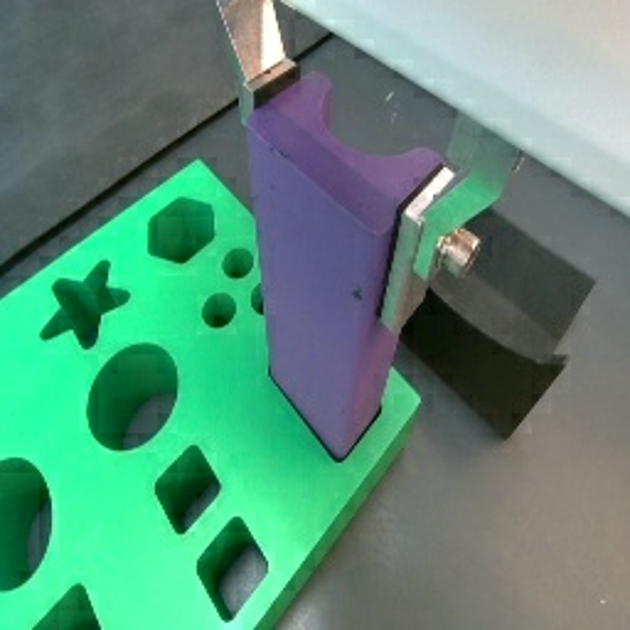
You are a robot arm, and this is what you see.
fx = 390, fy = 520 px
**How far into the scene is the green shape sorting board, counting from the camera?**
0.207 metres

